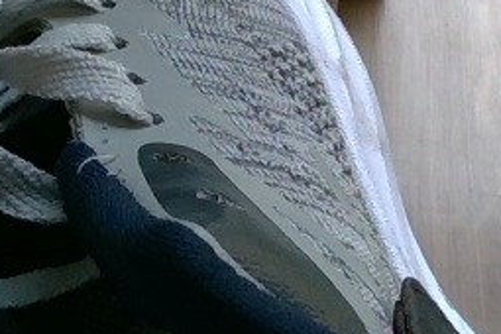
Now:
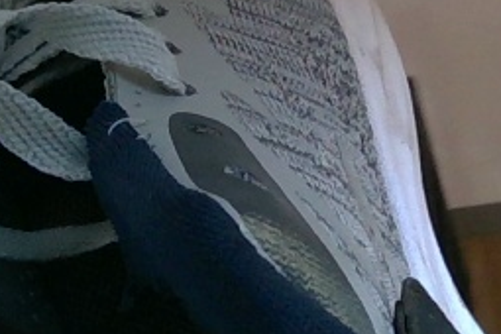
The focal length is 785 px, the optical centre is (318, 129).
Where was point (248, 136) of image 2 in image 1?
moved
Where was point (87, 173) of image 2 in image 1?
on the gripper
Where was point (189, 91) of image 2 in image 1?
moved
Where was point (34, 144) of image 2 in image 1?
moved
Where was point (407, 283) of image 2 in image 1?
on the gripper
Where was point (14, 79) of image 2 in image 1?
moved
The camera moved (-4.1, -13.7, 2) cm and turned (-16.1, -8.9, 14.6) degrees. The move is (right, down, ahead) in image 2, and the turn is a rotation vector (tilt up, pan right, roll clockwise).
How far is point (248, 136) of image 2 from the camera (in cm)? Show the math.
Same point in image 1: it moved, so can't triangulate
Depth by eye ~ 11.0 cm
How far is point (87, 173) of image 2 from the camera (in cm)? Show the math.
Same point in image 1: it moves with the camera, so can't triangulate
Depth by eye ~ 10.2 cm
